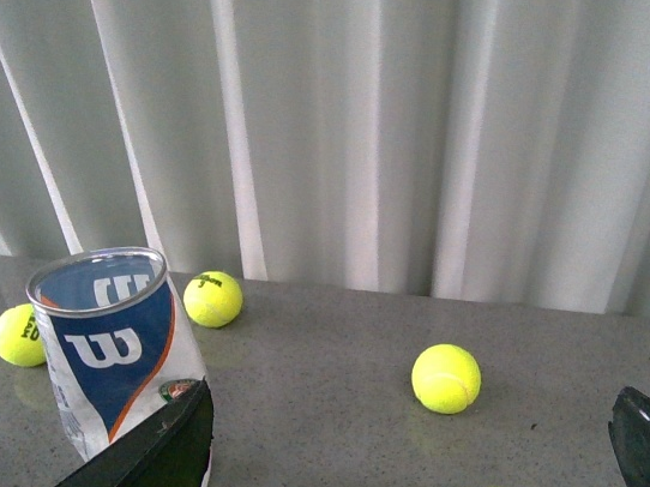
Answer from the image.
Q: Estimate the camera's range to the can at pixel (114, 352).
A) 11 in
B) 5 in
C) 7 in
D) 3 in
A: A
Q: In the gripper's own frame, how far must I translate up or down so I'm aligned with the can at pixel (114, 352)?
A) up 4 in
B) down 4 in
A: B
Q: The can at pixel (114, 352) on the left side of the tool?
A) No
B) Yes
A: B
